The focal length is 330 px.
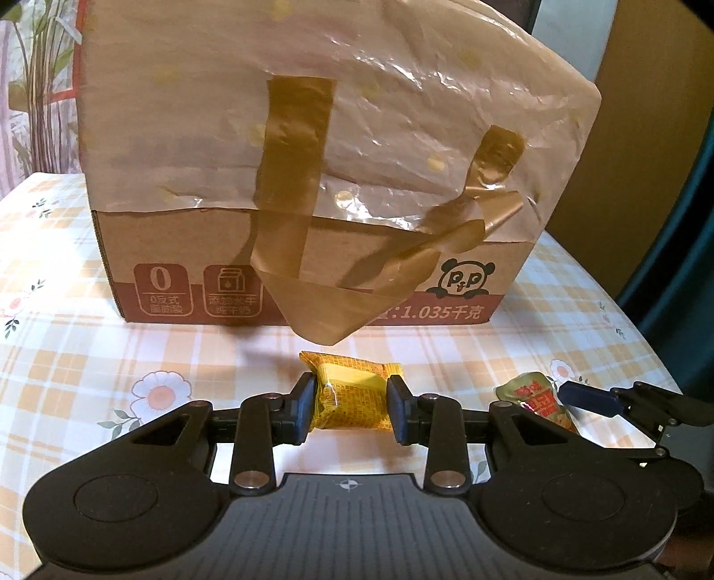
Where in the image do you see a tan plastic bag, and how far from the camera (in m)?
(401, 125), 0.145 m

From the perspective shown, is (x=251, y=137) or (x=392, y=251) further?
(x=392, y=251)

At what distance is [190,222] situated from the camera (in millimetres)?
159

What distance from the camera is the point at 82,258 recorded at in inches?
9.12

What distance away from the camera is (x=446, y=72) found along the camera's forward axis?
0.418 feet

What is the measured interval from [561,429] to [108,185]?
21.3cm

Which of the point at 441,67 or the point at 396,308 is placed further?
the point at 396,308

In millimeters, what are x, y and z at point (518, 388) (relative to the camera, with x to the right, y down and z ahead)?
(131, 68, 229)

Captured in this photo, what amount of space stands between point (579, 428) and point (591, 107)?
0.786 feet

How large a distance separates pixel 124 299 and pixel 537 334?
347 millimetres

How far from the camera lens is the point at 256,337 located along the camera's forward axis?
21.9 centimetres

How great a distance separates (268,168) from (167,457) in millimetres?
132

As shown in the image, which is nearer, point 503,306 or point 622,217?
point 503,306

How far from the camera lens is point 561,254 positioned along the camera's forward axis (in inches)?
17.93

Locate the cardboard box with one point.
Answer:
(178, 249)

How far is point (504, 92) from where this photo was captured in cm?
13.7

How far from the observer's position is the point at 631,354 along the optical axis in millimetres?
298

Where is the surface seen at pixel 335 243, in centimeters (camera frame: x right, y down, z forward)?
(-0.8, -3.2, 18.5)

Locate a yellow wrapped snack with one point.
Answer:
(350, 399)

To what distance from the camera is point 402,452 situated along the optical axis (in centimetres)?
17.9
